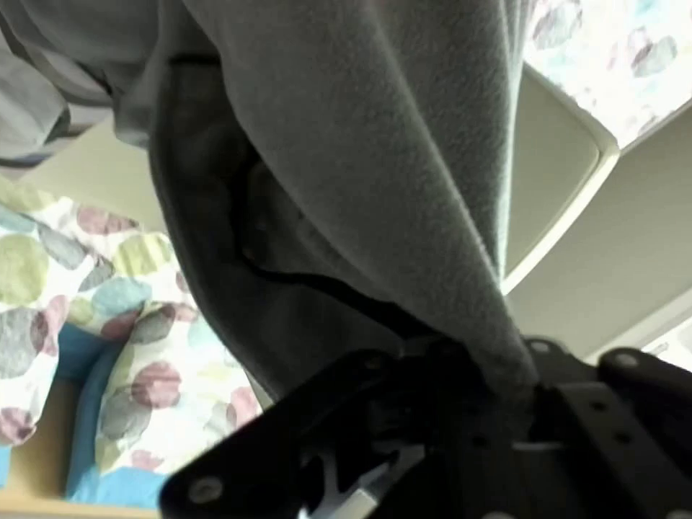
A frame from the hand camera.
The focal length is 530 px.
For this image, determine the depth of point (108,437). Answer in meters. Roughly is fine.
Roughly 1.3 m from the viewpoint.

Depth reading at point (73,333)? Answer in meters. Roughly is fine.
Its depth is about 1.4 m.

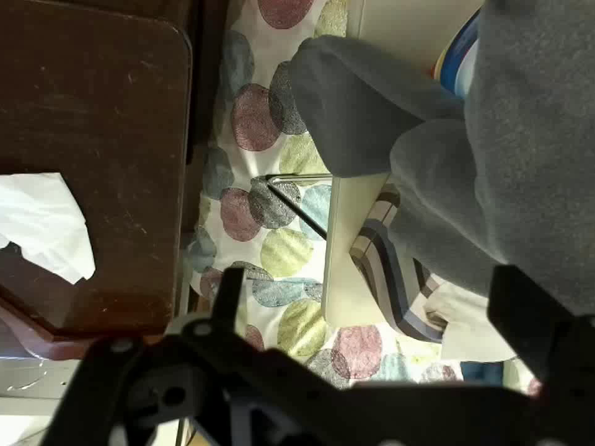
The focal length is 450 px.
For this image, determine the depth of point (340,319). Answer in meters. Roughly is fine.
Roughly 0.6 m from the viewpoint.

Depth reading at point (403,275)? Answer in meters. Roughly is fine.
Its depth is about 0.4 m.

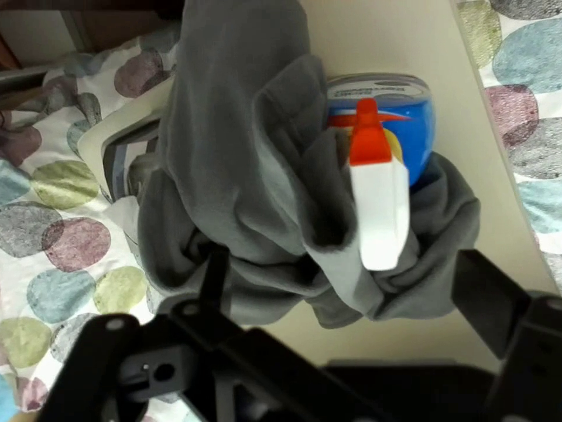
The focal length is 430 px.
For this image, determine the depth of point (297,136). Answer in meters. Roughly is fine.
Roughly 0.3 m from the viewpoint.

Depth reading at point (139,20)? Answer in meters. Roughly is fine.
Its depth is about 1.2 m.

